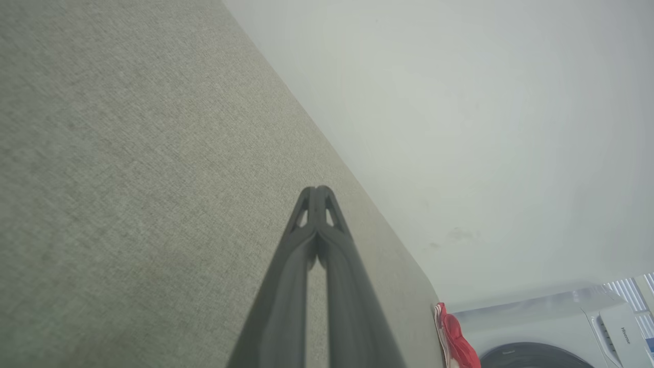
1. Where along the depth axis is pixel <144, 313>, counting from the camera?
13.2 cm
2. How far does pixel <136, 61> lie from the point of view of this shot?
17.9 cm
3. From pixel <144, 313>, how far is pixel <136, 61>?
17.2 cm
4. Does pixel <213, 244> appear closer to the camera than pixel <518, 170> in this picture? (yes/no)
yes
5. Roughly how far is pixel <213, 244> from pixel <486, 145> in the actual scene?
69.6 cm
